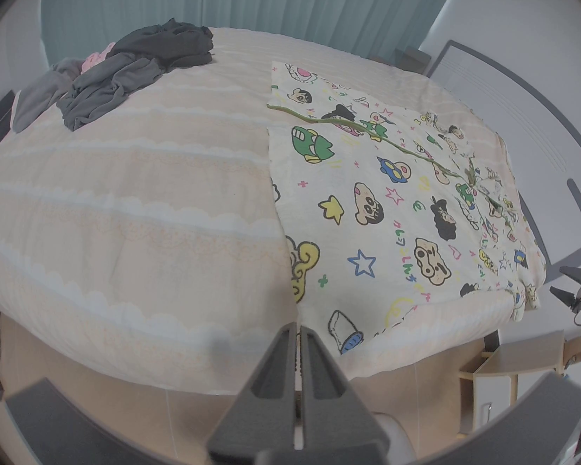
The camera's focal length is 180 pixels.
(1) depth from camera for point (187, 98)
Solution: ~20.7 centimeters
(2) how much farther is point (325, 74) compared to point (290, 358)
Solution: ~30.9 centimeters
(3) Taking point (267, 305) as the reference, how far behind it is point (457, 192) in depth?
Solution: ~10.8 centimeters
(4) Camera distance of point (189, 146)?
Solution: ~16.2 centimeters
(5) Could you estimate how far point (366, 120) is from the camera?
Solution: ~25.3 centimeters
